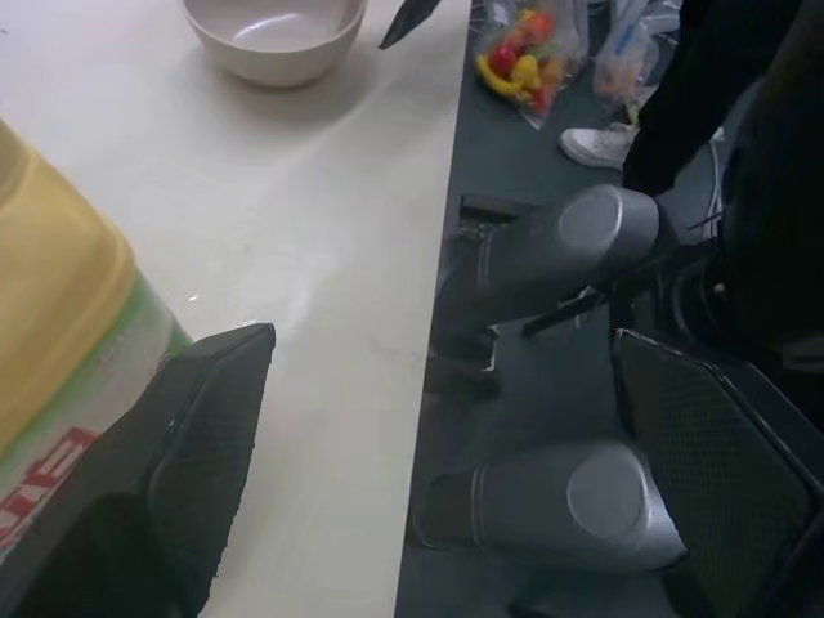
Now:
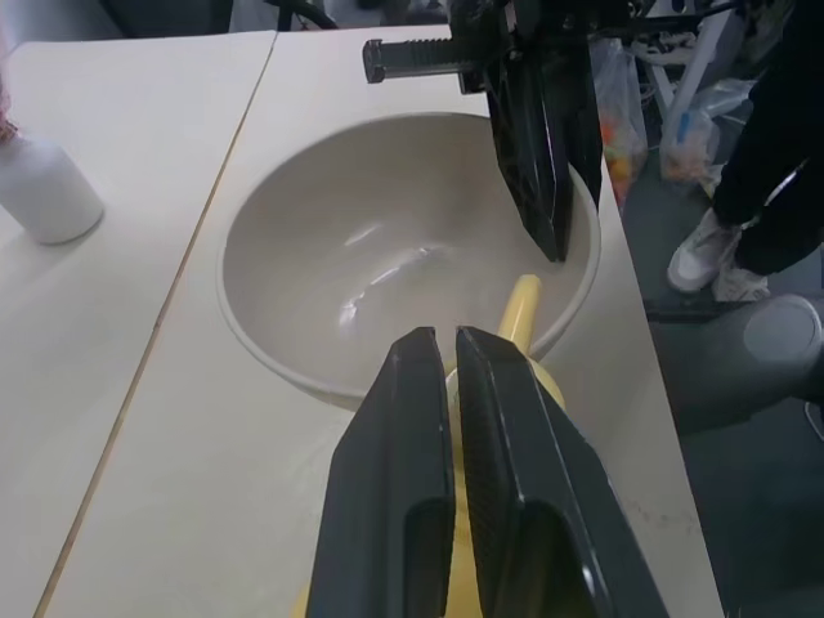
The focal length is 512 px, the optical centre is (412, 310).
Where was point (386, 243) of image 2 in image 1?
out of view
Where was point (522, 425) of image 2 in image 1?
on the gripper
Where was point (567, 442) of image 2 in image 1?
on the gripper
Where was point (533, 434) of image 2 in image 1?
on the gripper
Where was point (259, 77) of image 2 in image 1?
out of view
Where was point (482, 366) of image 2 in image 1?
on the gripper
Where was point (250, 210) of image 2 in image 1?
out of view
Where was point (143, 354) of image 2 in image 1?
out of view
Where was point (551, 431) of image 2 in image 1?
on the gripper
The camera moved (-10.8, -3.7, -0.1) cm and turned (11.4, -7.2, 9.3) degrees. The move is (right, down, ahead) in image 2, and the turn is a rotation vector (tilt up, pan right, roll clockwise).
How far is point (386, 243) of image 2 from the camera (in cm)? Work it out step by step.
Match in image 1: out of view, so can't triangulate
Depth by eye ≈ 23.5 cm
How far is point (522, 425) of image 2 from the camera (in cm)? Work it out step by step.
Match in image 1: it moves with the camera, so can't triangulate
Depth by eye ≈ 6.5 cm
